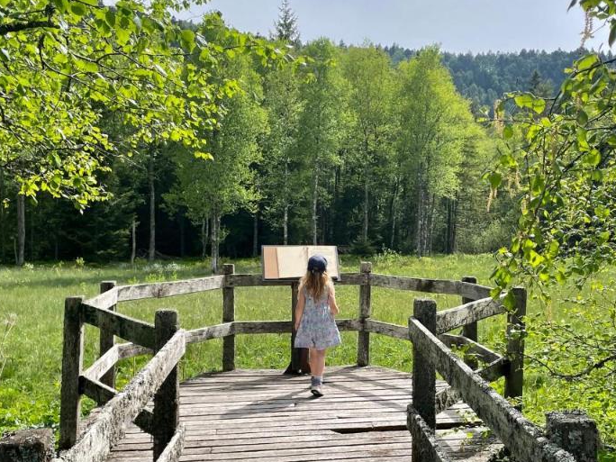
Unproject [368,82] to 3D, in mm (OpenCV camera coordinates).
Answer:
(4940, -11753, 51294)

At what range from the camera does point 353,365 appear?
32.3ft

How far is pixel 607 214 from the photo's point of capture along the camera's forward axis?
14.5 ft

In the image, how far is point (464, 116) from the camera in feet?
156

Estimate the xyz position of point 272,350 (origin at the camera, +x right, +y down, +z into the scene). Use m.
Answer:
(-0.71, 2.48, 13.18)

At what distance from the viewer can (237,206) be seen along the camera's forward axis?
1782 inches

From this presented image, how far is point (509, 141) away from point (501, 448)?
10.9 ft

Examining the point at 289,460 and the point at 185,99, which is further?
the point at 185,99

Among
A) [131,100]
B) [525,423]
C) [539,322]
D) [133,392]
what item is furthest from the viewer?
[131,100]

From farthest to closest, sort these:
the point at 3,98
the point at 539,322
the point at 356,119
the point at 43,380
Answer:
1. the point at 356,119
2. the point at 43,380
3. the point at 3,98
4. the point at 539,322

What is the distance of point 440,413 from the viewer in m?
6.47

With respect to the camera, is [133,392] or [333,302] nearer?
[133,392]

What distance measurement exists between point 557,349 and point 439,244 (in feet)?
216

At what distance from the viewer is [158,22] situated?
15.8 ft

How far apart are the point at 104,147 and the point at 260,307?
1011cm

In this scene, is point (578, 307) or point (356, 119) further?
point (356, 119)

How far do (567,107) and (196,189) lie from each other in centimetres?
3667

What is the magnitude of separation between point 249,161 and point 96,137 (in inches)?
1171

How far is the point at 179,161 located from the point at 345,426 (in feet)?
116

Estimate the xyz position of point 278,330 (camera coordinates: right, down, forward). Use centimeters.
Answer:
(-42, 148, 944)

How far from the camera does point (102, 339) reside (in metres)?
7.94

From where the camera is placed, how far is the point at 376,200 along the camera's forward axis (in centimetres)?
6003

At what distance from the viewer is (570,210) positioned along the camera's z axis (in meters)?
4.93
